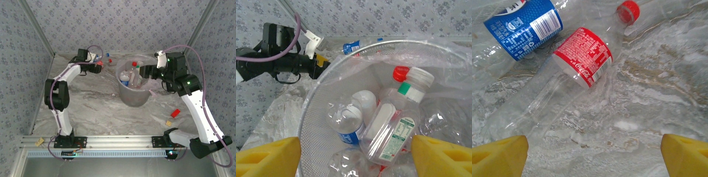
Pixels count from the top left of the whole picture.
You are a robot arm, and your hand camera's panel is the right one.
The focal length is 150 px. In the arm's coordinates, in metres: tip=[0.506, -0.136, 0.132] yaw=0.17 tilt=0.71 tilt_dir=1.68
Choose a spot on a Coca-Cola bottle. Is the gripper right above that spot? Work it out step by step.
Coca-Cola bottle: at (580, 61)
Where the gripper would land: (589, 134)
Offset right in the picture ≈ -0.011 m
Offset up in the picture ≈ 0.078 m
Picture right, in the arm's axes = (cos(yaw), sin(yaw)) = (cos(0.17), sin(0.17)) = (0.986, 0.169)
Picture up, in the arm's axes = (-sin(yaw), cos(yaw)) = (-0.169, 0.986)
Move = offset right × picture right + offset up × picture up = -0.011 × (0.986, 0.169) + 0.078 × (-0.169, 0.986) = (-0.024, 0.075) m
Goal = tip + move = (0.506, -0.136) + (-0.024, 0.075) = (0.482, -0.061) m
Distance to move = √((-0.024)² + 0.075²) = 0.079 m
Lined up (within 0.02 m)? 0.079 ≥ 0.02, so no
